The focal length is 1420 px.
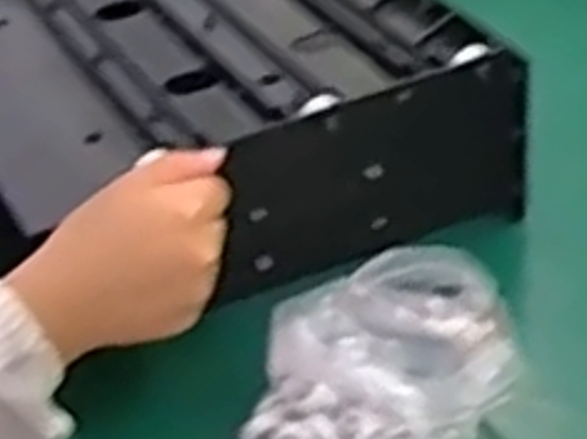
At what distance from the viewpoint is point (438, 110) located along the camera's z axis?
2.783 feet

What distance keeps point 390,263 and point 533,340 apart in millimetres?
105

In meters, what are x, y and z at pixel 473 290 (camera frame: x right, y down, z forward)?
(0.102, 0.040, 0.810)

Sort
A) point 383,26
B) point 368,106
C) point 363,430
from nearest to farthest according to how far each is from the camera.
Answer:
1. point 363,430
2. point 368,106
3. point 383,26

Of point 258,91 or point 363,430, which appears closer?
point 363,430

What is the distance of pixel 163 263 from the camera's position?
0.730 m

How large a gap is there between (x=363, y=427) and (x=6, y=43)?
405 mm

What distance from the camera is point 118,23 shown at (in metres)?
0.989

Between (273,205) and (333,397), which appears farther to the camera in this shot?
(273,205)

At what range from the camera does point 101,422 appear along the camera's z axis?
774mm

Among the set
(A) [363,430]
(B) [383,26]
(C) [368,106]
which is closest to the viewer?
(A) [363,430]

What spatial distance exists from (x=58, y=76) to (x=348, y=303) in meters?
0.272

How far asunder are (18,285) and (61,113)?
18.3 cm

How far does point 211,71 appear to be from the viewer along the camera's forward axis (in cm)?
91.0

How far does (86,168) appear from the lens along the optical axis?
835mm

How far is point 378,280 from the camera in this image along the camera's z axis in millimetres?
806

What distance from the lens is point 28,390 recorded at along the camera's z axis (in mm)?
691

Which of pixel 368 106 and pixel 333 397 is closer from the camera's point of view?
pixel 333 397

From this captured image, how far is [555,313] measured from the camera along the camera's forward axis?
2.824 ft

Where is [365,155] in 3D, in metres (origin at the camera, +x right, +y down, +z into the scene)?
(0.043, -0.038, 0.846)

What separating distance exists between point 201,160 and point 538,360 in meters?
0.235

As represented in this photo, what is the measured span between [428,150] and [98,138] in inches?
7.85

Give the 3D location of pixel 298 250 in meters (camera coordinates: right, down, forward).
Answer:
(0.003, 0.019, 0.857)
